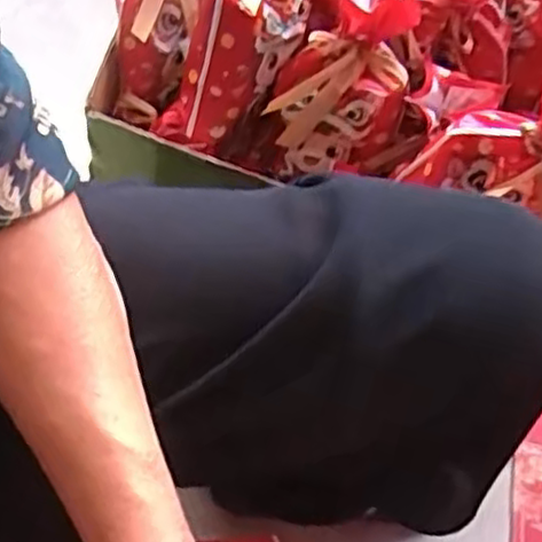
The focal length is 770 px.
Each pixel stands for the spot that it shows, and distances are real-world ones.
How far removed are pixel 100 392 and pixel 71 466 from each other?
0.103 feet

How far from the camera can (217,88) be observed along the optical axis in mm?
575

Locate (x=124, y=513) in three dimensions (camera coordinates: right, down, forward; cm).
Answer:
(-5.8, 9.6, 30.8)

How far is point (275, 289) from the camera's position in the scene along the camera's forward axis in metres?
0.364

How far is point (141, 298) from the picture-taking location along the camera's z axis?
0.376 metres

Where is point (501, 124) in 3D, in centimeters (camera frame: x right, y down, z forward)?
(15.0, -9.6, 51.4)

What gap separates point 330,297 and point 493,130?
0.744 feet

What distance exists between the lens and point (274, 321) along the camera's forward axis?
35.8cm

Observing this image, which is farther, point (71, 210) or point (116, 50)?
point (116, 50)

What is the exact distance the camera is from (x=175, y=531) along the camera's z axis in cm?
31.9

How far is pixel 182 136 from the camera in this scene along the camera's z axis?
600mm

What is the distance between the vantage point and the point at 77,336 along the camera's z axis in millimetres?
315

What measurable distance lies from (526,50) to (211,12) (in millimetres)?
251

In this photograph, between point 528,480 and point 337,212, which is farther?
point 528,480

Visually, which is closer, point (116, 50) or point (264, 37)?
point (264, 37)

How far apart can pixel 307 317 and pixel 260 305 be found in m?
0.023

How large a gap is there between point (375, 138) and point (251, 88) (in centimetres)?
10.3

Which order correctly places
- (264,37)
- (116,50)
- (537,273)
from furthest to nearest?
(116,50) > (264,37) > (537,273)

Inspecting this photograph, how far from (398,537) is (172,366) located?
49.1 cm

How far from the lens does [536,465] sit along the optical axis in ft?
2.720

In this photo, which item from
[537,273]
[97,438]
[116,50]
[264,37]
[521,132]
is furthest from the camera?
[116,50]

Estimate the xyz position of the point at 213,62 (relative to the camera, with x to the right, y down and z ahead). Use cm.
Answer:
(-4.3, -15.5, 56.6)

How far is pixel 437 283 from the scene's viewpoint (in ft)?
1.157
